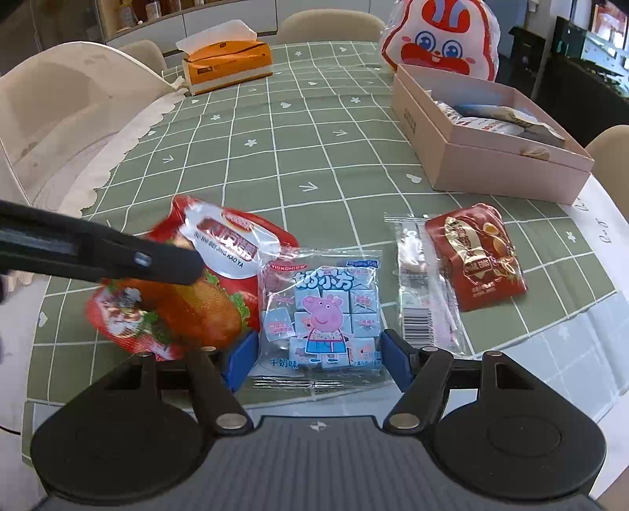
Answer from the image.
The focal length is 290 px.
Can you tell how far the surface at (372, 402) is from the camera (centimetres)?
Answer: roughly 14.2 centimetres
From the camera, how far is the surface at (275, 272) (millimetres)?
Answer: roughly 137 millimetres
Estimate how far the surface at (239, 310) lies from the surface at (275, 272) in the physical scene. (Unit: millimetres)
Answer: roughly 26 millimetres
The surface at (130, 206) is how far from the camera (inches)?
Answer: roughly 9.6 inches
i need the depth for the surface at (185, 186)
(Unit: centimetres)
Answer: roughly 25.6 centimetres
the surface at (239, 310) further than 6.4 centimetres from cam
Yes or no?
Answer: yes
